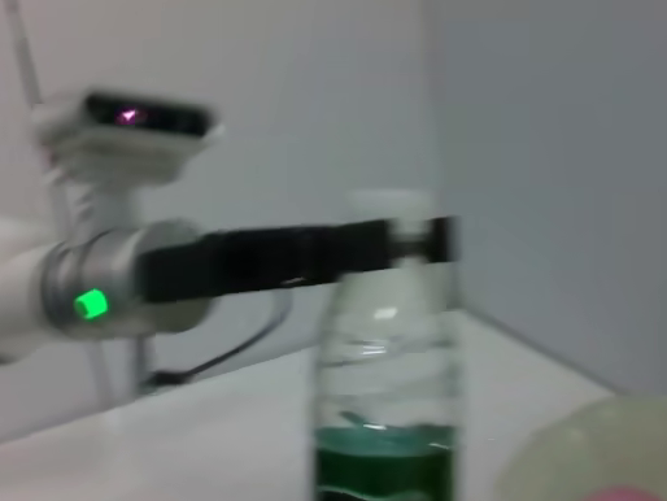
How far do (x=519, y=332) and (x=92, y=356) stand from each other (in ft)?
1.436

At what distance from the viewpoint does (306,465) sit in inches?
25.42

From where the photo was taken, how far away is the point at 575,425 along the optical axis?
1.747 feet

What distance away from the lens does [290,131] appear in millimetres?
835

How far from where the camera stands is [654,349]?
0.616 meters

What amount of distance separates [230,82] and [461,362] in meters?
0.366

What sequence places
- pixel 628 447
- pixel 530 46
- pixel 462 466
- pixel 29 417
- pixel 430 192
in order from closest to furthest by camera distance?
1. pixel 628 447
2. pixel 462 466
3. pixel 530 46
4. pixel 29 417
5. pixel 430 192

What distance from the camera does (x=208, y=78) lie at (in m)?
0.793

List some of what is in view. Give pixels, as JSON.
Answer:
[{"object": "bottle", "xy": [383, 393]}]

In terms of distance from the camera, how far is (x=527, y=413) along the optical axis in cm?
66.3

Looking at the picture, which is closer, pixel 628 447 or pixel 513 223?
pixel 628 447

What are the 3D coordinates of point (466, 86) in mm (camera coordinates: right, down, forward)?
(137, -169, 806)

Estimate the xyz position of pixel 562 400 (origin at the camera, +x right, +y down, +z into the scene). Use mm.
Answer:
(199, 130, 675)

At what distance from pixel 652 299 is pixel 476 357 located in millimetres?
220

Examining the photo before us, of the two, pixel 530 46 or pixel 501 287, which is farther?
pixel 501 287

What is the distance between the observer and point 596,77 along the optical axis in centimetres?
61.2

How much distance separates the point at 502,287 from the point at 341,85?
276mm

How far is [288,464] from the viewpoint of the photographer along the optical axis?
65.0 centimetres
